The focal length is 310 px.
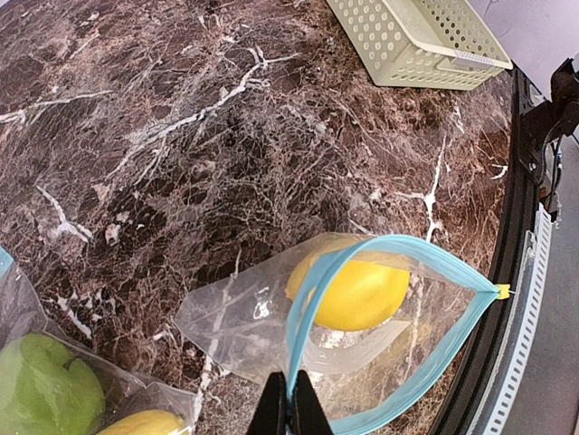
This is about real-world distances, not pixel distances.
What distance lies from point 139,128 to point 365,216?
20.8 centimetres

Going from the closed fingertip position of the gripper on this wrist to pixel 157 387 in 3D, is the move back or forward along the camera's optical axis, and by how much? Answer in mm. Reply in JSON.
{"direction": "forward", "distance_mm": 70}

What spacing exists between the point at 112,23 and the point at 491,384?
0.574 metres

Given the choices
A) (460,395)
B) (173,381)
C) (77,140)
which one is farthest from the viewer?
(460,395)

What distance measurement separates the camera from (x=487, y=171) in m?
0.335

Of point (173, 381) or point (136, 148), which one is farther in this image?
point (136, 148)

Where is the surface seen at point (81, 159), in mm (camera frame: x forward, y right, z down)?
(215, -163, -48)

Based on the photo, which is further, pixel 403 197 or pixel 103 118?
pixel 403 197

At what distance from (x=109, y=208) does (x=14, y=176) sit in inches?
4.02

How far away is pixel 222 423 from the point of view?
191mm

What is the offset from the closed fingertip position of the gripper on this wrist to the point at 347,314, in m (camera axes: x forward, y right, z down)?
(0.089, 0.038, 0.005)

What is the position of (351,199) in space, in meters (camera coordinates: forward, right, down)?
(0.267, 0.061, -0.017)

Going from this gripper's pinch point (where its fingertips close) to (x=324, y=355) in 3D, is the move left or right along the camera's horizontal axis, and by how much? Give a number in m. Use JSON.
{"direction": "right", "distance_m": 0.030}

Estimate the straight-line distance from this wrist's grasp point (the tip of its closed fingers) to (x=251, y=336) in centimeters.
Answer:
12.7

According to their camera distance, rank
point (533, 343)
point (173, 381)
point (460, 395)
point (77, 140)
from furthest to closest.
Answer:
point (533, 343) → point (460, 395) → point (77, 140) → point (173, 381)

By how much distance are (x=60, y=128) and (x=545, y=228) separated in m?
0.606

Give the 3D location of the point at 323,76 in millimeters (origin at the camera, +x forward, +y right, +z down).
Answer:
(301, 44, -149)

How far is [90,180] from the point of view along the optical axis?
213mm

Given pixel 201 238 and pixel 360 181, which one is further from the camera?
pixel 360 181

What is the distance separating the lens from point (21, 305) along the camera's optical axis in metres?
0.135

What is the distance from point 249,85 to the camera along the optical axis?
0.896ft

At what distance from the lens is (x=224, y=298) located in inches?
8.55

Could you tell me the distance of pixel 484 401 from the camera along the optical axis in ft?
0.811

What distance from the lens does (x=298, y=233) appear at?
0.808 feet

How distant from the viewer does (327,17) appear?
0.335m

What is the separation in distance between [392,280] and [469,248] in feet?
0.562

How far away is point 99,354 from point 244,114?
22.8cm
